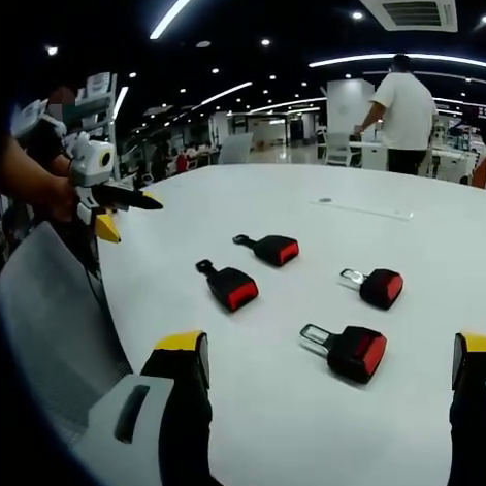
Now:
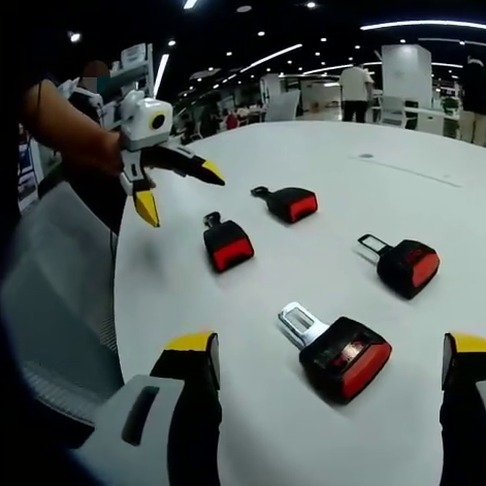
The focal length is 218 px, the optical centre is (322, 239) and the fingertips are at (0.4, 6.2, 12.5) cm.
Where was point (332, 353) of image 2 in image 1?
[351, 349]
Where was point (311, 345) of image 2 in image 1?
[334, 347]
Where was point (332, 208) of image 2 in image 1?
[308, 251]
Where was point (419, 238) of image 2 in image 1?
[385, 267]
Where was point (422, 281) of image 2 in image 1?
[394, 296]
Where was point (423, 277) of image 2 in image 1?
[394, 293]
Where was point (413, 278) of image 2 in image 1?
[388, 294]
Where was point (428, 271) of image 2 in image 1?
[397, 289]
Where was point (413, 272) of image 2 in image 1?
[387, 290]
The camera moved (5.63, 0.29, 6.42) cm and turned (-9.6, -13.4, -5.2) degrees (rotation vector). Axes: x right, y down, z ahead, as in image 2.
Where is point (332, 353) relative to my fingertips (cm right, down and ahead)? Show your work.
Match in image 1: (351, 349)
Lens distortion: large, but it mostly cancels out here
Without the rotation = (351, 349) rotated by (9.6, 13.4, 5.2) degrees = (393, 315)
Parallax in x = 393 - 332 = 61 px
Pixels from centre = 393 - 322 = 71 px
Depth = (focal length * move right - pixels from centre * move ahead) / parallax = (218 * 5.63 - 71 * 6.42) / 61 = (1227.34 - 455.82) / 61 = 771.52 / 61 = 12.6 cm
Right of the camera ≈ 0.7 cm
Down from the camera ≈ 7.3 cm
Offset = (right, down, depth) - fingertips = (0.7, 7.3, 12.6) - (0.4, 6.2, 12.5) = (0.3, 1.1, 0.1) cm
Between the fingers? maybe
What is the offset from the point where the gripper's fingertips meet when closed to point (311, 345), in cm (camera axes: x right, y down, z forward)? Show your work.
Match in image 1: (334, 347)
Lens distortion: large, but it mostly cancels out here
Without the rotation = (334, 347) rotated by (9.6, 13.4, 5.2) degrees = (376, 310)
Parallax in x = 376 - 311 = 65 px
Pixels from centre = 376 - 322 = 54 px
Depth = (focal length * move right - pixels from centre * move ahead) / parallax = (218 * 5.63 - 54 * 6.42) / 65 = (1227.34 - 346.68) / 65 = 880.66 / 65 = 13.5 cm
Right of the camera ≈ -0.7 cm
Down from the camera ≈ 7.1 cm
Offset = (right, down, depth) - fingertips = (-0.7, 7.1, 13.5) - (0.4, 6.2, 12.5) = (-1.1, 0.9, 1.0) cm
Between the fingers? maybe
